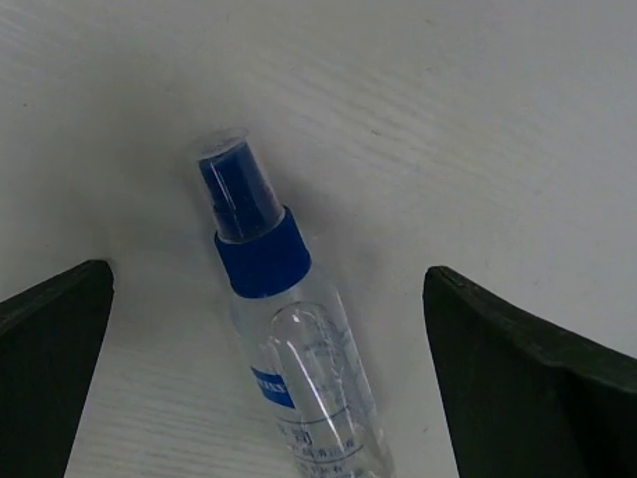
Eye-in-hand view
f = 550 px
### From where the camera is, is the surface at (195, 326) the more distant one compared to the surface at (229, 198)? Reply YES or NO.
YES

### Need to know how much deeper the blue cap near (266, 257) is than the surface at (523, 371). Answer in a sentence.
The depth of the blue cap near (266, 257) exceeds that of the surface at (523, 371) by 50 millimetres.

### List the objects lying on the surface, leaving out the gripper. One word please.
Bottle

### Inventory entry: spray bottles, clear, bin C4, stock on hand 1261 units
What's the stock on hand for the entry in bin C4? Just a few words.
1261 units

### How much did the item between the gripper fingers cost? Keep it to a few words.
Can't tell from the photo.

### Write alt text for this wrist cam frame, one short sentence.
A clear plastic bottle with a blue collar lies on a pale surface between two dark gripper fingers.

